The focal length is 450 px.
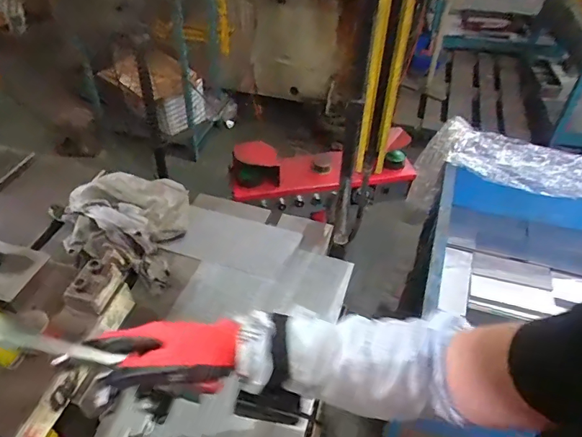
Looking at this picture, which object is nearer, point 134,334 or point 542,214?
point 134,334

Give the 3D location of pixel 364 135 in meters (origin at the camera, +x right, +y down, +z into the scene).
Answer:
(0.135, -0.154, 0.831)

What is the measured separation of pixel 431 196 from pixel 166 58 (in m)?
1.589

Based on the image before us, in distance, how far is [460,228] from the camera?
1645mm

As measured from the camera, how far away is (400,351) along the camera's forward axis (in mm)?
413

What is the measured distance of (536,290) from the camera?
156.1 centimetres

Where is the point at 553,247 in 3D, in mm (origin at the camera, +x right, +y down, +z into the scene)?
(986, 110, 1687)

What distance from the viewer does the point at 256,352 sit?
411mm

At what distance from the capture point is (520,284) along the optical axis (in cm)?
157.5

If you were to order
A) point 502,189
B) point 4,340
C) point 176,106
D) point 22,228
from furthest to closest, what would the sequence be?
point 176,106 > point 502,189 > point 22,228 > point 4,340

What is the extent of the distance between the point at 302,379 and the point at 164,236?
0.490 meters

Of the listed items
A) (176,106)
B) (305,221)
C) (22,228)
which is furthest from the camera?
(176,106)

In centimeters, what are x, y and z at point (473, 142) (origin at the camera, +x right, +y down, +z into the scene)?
(66.5, -27.7, 163.7)

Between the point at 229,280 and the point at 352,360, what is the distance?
1.278ft

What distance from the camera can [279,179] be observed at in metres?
1.322

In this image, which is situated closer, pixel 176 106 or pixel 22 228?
pixel 22 228

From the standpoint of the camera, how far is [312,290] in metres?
0.762

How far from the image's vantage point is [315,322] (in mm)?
443

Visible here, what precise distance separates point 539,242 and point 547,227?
0.270 feet

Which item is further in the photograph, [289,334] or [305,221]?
[305,221]

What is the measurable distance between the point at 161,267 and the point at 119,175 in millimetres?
229

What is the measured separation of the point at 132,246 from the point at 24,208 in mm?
374
